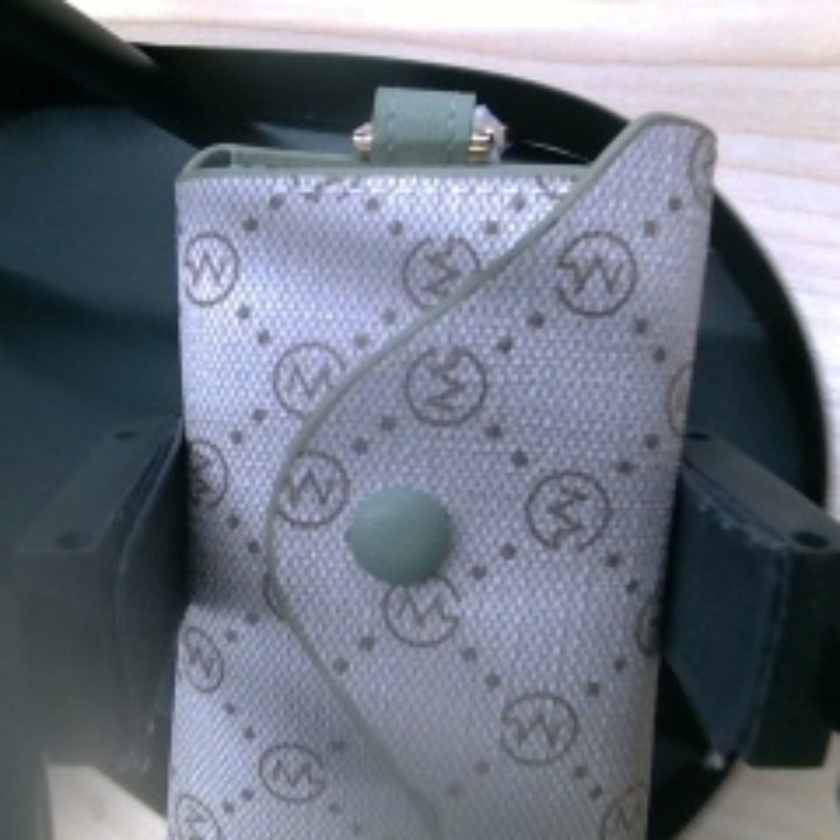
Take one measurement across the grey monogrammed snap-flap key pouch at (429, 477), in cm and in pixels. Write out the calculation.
True span ~ 5.0 cm
Edge pixels: (189, 473), (672, 482)
Apparent span = sqrt((672 - 189)**2 + (482 - 473)**2) = 483 px
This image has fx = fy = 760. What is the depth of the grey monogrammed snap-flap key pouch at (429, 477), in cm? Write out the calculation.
Distance = focal length * true span / apparent span = 760 * 5.0 / 483 = 7.9 cm
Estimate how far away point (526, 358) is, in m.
0.073
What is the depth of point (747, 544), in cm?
7.0
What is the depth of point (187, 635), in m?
0.086
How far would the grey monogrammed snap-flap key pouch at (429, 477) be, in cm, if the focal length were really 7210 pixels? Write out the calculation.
Distance = focal length * true span / apparent span = 7210 * 5.0 / 483 = 74.6 cm
